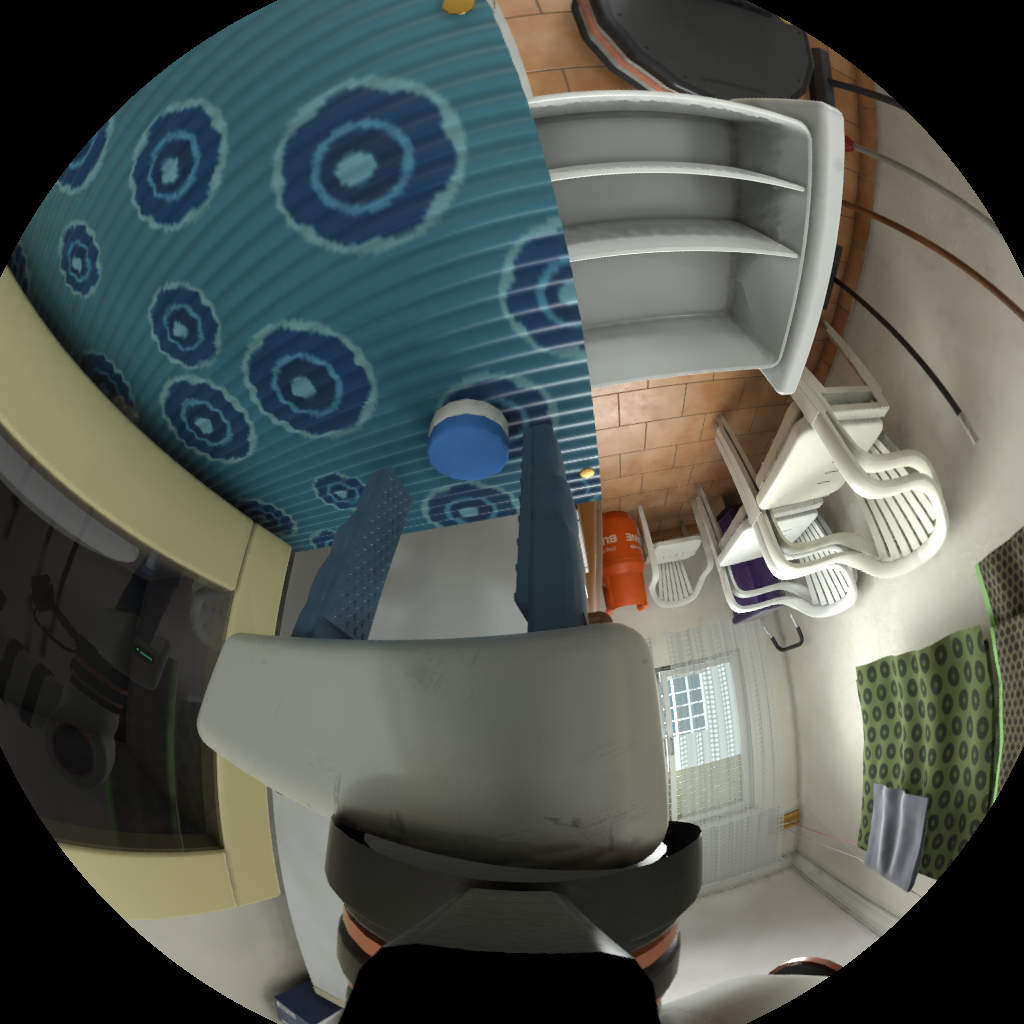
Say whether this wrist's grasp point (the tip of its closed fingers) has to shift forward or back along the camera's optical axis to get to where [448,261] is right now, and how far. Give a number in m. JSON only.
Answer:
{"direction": "back", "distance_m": 0.052}

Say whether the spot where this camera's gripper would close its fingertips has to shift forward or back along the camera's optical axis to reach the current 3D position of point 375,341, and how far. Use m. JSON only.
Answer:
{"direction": "back", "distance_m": 0.030}

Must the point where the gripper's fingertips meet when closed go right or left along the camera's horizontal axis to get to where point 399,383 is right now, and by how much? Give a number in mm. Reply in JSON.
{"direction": "left", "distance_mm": 51}

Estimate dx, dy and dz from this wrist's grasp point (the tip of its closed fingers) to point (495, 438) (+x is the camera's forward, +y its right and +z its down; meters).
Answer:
(-0.008, -0.013, -0.003)

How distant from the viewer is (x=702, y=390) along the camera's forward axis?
1.156m

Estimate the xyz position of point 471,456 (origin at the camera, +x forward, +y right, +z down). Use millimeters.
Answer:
(135, -16, -22)

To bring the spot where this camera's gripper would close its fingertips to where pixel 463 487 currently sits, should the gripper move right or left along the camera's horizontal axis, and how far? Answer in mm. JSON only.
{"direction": "left", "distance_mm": 33}

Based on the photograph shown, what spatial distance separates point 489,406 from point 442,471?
0.034m

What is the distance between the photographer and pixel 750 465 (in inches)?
43.00

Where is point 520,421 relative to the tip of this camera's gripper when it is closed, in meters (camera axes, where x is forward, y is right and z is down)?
(0.009, -0.003, -0.015)

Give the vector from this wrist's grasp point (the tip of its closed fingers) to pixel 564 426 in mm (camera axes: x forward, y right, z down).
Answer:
(12, 16, -14)

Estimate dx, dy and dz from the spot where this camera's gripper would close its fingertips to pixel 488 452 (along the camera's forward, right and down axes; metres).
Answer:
(-0.001, -0.016, 0.001)

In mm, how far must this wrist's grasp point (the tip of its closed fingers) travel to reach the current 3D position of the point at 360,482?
99

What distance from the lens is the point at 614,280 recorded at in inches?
7.90

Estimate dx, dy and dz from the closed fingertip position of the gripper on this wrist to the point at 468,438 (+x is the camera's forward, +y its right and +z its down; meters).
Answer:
(-0.008, -0.023, -0.003)

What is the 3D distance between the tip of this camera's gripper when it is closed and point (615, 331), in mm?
165

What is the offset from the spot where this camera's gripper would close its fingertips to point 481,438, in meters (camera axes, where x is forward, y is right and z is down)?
(-0.008, -0.019, -0.003)

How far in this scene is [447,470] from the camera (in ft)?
0.466

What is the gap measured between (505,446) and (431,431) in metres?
0.031

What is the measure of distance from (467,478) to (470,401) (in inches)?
1.36
